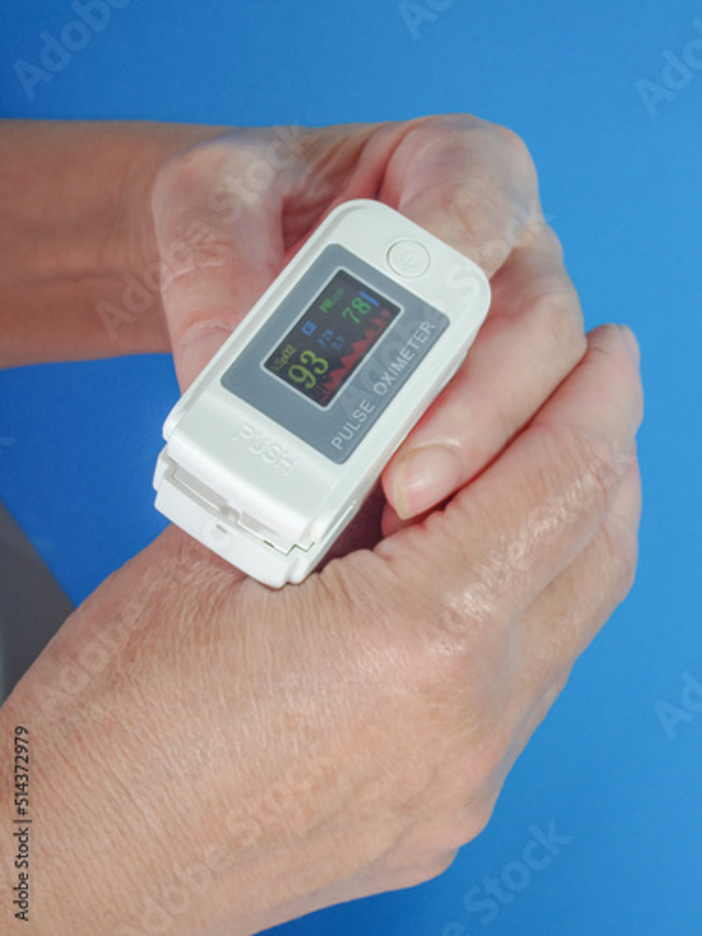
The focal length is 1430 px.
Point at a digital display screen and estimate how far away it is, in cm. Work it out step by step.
Position in the image: (332, 337)
Edges: (291, 384), (373, 289)
Apparent size = √((373 − 291)² + (384 − 289)²) = 125 px
Physical size ≈ 1.9 cm
Depth = focal length × physical size ÷ apparent size = 1430 × 1.9 ÷ 125 = 21.7 cm
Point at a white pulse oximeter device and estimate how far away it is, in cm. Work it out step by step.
Position in the image: (319, 392)
Edges: (206, 545), (427, 234)
Apparent size = √((427 − 206)² + (545 − 234)²) = 382 px
Physical size ≈ 5.6 cm
Depth = focal length × physical size ÷ apparent size = 1430 × 5.6 ÷ 382 = 21.0 cm
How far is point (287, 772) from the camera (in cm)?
20.7
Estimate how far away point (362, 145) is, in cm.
27.1
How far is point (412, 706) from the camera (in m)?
0.208
